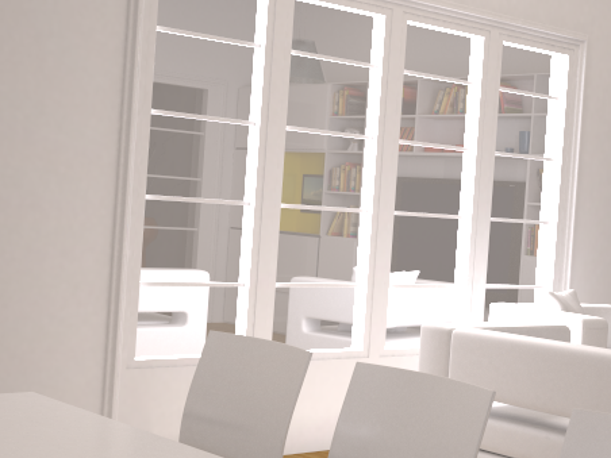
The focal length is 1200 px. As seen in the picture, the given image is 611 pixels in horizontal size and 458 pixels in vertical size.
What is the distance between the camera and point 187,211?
587 centimetres

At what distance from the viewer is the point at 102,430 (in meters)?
3.04

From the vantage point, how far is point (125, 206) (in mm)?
5552

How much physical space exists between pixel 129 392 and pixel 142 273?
0.56 m

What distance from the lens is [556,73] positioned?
7.55 metres

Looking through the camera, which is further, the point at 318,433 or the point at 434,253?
the point at 434,253

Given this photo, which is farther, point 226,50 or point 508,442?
point 226,50

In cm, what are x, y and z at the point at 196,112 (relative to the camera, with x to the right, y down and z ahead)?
(-52, -56, 587)

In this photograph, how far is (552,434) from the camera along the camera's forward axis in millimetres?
4468

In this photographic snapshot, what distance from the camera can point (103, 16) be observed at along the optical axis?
17.9 feet

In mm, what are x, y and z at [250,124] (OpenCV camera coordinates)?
(-273, -524, 6065)

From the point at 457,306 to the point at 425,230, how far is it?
0.54m

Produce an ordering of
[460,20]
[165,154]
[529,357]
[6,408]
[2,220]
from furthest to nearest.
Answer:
[460,20]
[165,154]
[2,220]
[529,357]
[6,408]

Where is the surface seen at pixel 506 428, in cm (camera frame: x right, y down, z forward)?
(78, 78, 463)

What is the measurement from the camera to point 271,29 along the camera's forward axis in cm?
606

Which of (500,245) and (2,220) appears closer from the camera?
(2,220)

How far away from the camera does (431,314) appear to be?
6970 millimetres

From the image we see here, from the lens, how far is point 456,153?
702cm

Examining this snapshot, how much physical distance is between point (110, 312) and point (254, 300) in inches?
32.8

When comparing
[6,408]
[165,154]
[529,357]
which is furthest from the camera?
[165,154]

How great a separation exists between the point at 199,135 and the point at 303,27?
857mm

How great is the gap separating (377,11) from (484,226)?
1492mm

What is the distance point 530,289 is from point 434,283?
0.87 m
